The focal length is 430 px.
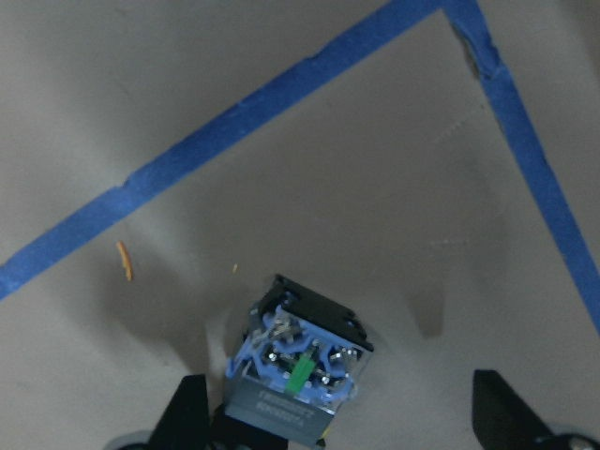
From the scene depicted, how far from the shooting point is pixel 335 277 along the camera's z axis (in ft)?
0.511

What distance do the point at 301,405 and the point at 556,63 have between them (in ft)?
0.455

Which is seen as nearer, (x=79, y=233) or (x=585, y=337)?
(x=79, y=233)

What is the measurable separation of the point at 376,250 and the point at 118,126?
95mm

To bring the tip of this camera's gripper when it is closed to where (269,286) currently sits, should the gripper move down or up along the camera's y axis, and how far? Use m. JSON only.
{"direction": "up", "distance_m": 0.036}

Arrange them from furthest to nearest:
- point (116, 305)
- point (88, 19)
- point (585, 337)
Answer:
point (585, 337)
point (116, 305)
point (88, 19)

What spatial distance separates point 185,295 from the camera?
152mm

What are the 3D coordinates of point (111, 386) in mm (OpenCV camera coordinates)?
(-70, 58, 159)

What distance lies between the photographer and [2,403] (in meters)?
0.156

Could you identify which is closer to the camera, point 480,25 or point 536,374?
point 480,25

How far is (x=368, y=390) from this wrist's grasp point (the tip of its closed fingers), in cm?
1.7

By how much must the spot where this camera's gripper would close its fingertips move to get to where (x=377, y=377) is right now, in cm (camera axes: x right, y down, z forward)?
(1.6, 0.1, 0.8)

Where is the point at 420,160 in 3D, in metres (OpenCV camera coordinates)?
(0.040, -0.022, 0.147)

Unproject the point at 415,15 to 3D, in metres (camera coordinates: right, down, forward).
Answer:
(0.035, -0.066, 0.135)

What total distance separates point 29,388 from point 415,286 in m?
0.145

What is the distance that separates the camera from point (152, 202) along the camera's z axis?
0.143 metres

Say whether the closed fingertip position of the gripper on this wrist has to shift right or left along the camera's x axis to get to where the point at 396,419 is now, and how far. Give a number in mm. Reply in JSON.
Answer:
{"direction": "right", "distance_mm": 25}

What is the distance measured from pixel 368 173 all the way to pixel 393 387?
0.085m

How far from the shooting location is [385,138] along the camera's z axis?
144 mm

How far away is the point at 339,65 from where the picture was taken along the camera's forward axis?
0.450ft

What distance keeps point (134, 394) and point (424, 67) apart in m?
0.153

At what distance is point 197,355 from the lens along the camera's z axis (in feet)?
0.521

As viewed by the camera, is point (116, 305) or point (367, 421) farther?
point (367, 421)

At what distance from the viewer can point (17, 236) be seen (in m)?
0.142

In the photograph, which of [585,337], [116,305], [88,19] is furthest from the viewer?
[585,337]

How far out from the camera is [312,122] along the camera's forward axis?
0.462ft

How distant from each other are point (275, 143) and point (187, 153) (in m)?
0.028
